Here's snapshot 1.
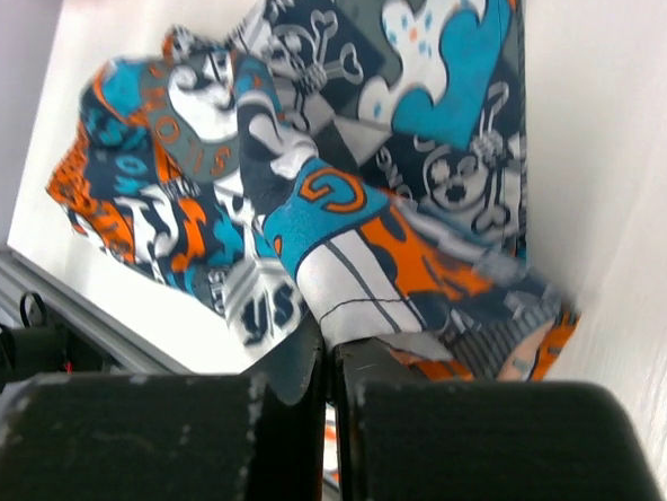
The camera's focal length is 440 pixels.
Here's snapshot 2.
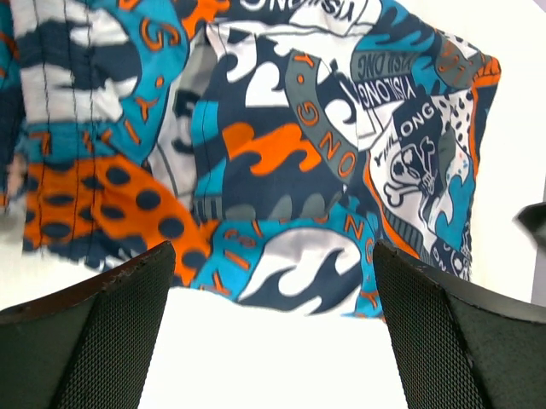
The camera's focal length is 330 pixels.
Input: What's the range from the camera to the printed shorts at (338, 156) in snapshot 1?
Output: The camera is 33.5 cm from the printed shorts at (338, 156) in snapshot 1.
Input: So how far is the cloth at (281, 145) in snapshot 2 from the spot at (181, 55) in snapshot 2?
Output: 8.5 cm
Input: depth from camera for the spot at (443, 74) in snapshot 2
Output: The depth is 33.5 cm.
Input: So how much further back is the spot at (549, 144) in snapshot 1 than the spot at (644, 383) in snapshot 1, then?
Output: Around 3.9 cm, I think.
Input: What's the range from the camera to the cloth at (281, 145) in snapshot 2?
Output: Somewhere near 23.3 cm.
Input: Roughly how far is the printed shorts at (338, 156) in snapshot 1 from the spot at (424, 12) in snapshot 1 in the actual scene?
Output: ~11.4 cm
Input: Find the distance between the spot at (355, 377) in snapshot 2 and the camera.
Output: About 34.1 cm from the camera.
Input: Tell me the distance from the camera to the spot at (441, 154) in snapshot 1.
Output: About 29.2 cm from the camera.
